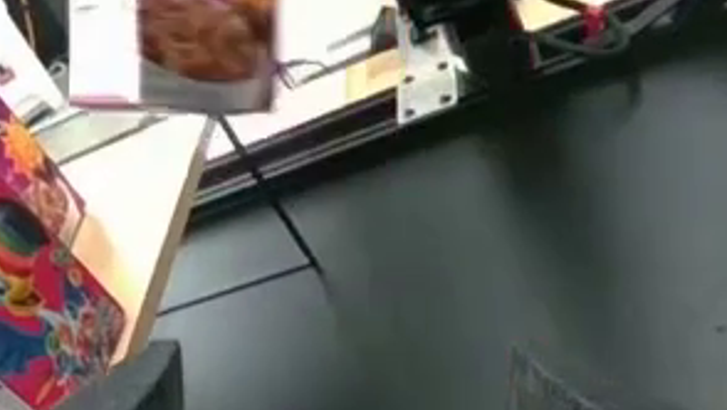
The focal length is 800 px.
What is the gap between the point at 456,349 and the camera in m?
0.463

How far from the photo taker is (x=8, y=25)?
352.1 cm

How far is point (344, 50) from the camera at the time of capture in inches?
108.78

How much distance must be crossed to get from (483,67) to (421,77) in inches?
2.70

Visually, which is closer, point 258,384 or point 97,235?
point 97,235

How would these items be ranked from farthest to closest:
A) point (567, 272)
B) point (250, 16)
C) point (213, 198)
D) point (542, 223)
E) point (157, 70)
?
point (213, 198) > point (542, 223) > point (567, 272) > point (250, 16) > point (157, 70)

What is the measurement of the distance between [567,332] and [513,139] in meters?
0.191

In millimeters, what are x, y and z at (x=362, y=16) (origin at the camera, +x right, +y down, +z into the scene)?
(-14, -680, 2935)

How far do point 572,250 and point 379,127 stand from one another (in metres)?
0.225

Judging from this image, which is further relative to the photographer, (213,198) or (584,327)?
(213,198)

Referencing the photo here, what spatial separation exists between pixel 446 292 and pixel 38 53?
156.90 inches

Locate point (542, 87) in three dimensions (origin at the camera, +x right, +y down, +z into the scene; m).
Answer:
(0.131, -0.087, 0.621)

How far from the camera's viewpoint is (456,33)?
61.6 cm

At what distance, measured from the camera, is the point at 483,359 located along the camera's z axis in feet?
1.475

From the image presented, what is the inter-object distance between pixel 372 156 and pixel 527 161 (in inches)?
5.40

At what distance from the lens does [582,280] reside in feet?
1.525

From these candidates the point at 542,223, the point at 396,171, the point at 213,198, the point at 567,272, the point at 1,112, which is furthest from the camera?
the point at 213,198

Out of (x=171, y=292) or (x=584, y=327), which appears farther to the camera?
(x=171, y=292)

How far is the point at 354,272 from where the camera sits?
21.79 inches

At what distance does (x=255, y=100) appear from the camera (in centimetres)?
29.7

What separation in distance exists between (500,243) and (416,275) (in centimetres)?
5.7

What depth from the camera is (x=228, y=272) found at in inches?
24.24

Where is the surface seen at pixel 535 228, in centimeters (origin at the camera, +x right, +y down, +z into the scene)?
(10.5, 1.5, 51.3)
